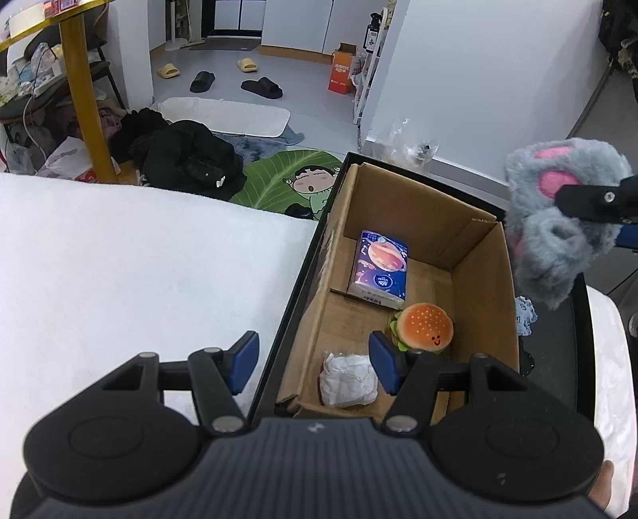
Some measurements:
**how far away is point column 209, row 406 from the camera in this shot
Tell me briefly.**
Maybe 6.6 cm.

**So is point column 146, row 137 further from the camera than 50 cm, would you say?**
yes

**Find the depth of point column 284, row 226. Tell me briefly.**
It's about 31.3 cm away.

